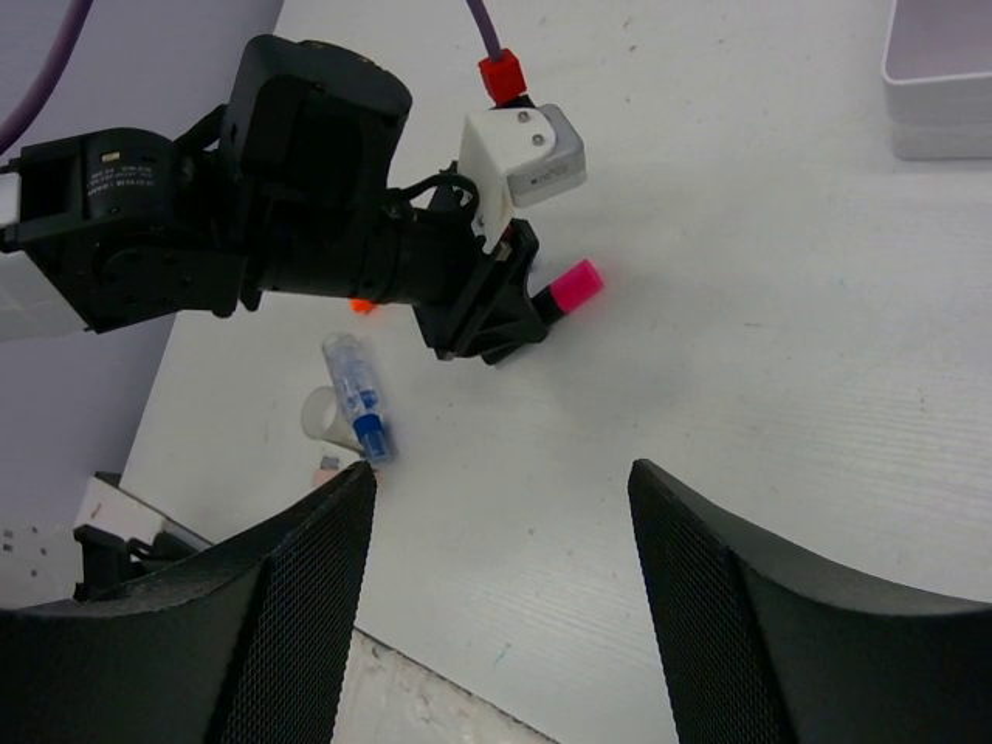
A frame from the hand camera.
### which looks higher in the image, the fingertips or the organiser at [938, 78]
The organiser at [938, 78].

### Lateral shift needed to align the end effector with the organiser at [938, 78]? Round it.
20 centimeters to the right.

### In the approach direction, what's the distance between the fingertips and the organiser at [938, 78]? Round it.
20 centimeters.

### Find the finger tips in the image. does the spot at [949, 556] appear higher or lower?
Lower.

